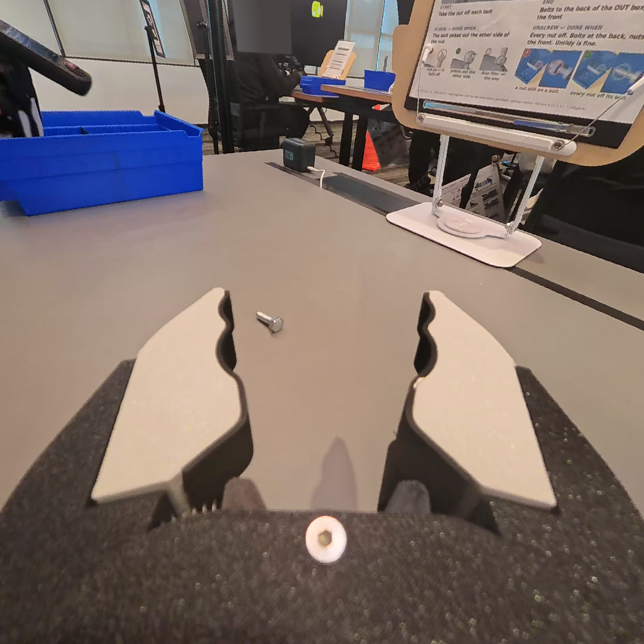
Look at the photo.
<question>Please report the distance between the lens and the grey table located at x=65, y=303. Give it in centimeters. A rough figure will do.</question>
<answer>Looks like 33 cm.</answer>
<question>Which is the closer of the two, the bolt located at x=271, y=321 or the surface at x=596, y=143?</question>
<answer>The bolt located at x=271, y=321 sits closer.</answer>
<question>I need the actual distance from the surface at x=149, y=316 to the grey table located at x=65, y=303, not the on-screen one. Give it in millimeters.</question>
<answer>Approximately 88 mm.</answer>
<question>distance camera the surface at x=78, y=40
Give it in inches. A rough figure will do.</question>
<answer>Looks like 145 in.</answer>
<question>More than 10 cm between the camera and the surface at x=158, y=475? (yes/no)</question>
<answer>No.</answer>
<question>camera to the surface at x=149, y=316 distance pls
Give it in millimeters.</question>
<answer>Around 322 mm.</answer>
